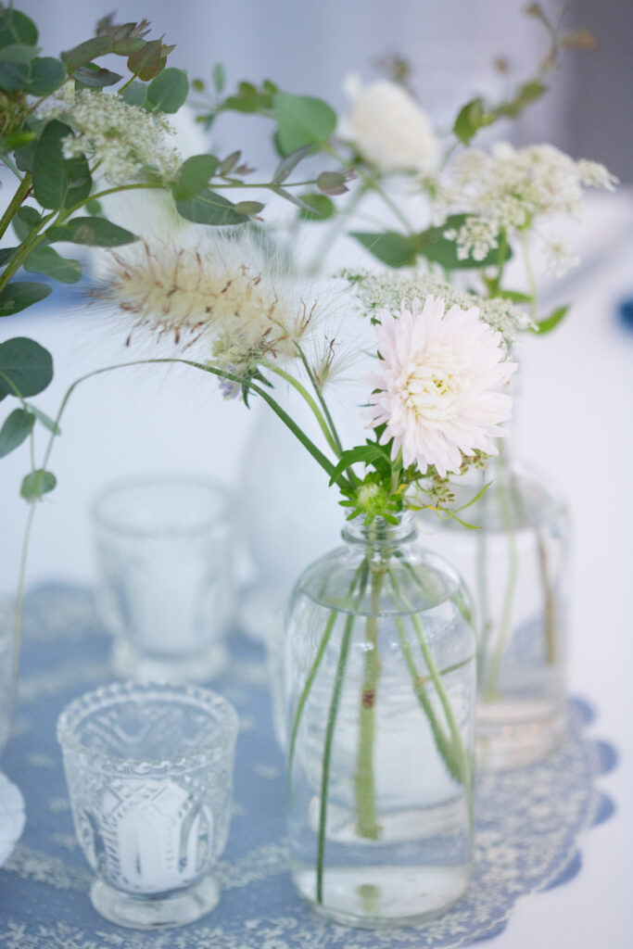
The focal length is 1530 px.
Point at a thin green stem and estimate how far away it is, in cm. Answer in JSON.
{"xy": [330, 742], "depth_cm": 58.2}
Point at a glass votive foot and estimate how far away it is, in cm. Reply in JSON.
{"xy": [155, 905], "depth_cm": 58.8}
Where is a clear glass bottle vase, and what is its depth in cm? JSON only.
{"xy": [379, 730], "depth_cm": 57.8}
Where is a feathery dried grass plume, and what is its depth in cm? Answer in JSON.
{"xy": [209, 298], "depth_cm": 53.4}
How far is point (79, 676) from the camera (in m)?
0.759
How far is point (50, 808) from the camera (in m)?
0.653
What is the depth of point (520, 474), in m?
0.711
